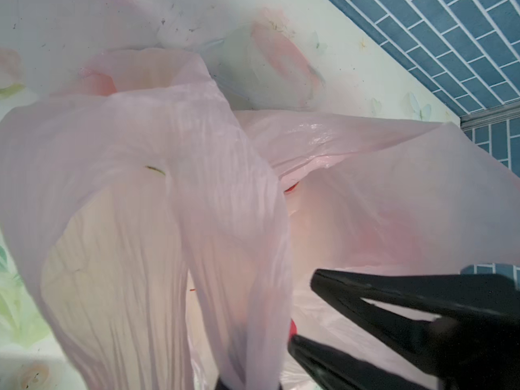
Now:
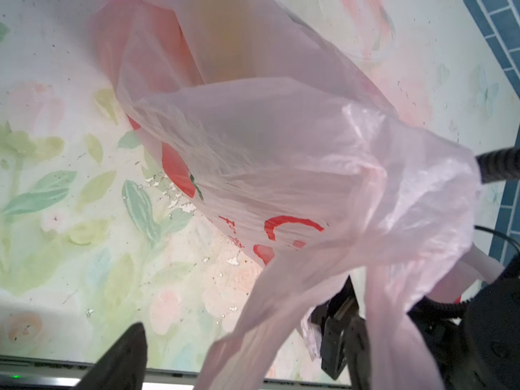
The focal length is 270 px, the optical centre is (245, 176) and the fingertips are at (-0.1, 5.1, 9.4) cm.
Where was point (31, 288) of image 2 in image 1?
[38, 340]
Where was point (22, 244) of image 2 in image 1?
[29, 303]
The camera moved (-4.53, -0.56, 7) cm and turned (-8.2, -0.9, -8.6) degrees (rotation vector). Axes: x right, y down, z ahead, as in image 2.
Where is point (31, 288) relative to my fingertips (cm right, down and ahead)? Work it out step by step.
Same point in image 1: (38, 340)
Lens distortion: small, but non-square pixels can throw off triangulation
Depth by eye ≈ 23.1 cm
Right of the camera ≈ -18.3 cm
Down from the camera ≈ 8.8 cm
From the fingertips = (right, down, depth) - fingertips = (-18.3, 8.8, 23.1) - (-0.1, 5.1, 9.4) = (-18.2, 3.7, 13.7) cm
Between the fingers? no
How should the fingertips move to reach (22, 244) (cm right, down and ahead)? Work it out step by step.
Same point in image 1: (29, 303)
Lens distortion: small, but non-square pixels can throw off triangulation
Depth by eye ≈ 22.6 cm
Right of the camera ≈ -18.6 cm
Down from the camera ≈ 5.2 cm
From the fingertips = (right, down, depth) - fingertips = (-18.6, 5.2, 22.6) - (-0.1, 5.1, 9.4) = (-18.5, 0.1, 13.2) cm
Between the fingers? no
